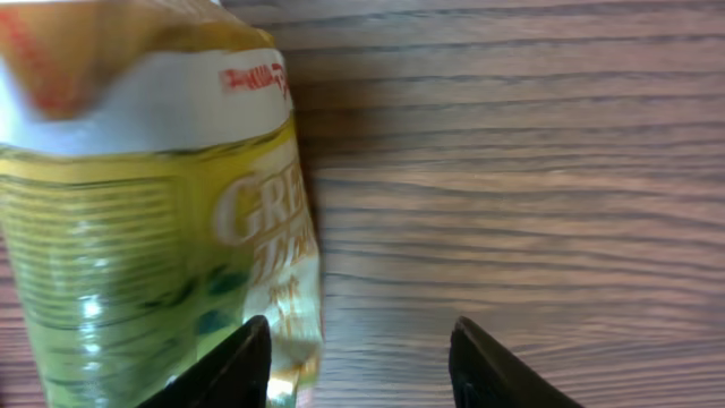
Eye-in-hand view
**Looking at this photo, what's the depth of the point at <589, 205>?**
Approximately 13.2 cm.

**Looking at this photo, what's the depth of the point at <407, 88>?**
Approximately 11.3 cm.

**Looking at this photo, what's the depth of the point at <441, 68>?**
Approximately 11.2 cm.

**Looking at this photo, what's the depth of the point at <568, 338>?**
Approximately 15.1 cm.

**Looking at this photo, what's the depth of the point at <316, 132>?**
Approximately 11.5 cm.

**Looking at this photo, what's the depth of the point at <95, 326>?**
Approximately 7.2 cm.

